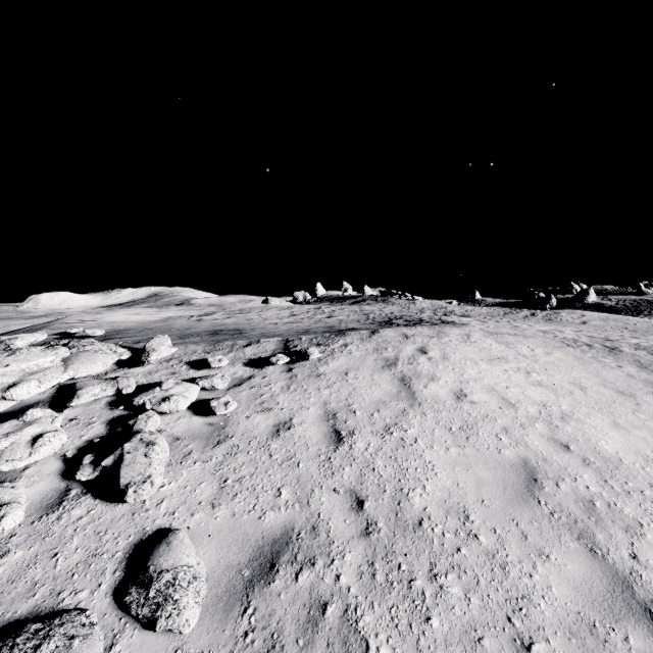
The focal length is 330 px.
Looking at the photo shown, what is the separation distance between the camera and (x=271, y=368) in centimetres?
836

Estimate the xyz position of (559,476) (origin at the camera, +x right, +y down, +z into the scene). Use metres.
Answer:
(3.71, 2.39, 5.19)

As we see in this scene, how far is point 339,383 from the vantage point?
7.74 m

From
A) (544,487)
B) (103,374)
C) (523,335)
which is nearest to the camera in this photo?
(544,487)

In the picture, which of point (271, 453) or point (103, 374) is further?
point (103, 374)

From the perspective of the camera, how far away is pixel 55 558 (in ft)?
12.3

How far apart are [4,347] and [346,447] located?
952 cm

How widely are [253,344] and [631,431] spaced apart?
9.12m

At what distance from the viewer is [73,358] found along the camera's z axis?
7.52 metres

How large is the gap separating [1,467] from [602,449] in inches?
385

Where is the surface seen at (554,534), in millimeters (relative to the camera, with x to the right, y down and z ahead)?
(2941, 2678, 4211)

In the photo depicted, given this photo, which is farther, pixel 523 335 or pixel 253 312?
pixel 253 312

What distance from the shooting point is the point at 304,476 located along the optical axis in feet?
16.3

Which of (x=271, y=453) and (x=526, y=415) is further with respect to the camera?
(x=526, y=415)

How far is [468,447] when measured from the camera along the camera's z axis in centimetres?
576

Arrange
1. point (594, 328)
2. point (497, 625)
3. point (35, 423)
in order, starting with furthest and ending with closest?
1. point (594, 328)
2. point (35, 423)
3. point (497, 625)

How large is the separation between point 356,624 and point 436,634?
77 centimetres

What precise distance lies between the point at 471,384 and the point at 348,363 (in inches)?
122

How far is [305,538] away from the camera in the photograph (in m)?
4.04

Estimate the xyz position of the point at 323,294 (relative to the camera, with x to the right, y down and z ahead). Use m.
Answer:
(-0.53, -6.72, 68.31)

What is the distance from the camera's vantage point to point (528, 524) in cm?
432

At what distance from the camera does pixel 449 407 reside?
6.95m

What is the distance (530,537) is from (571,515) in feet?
2.85
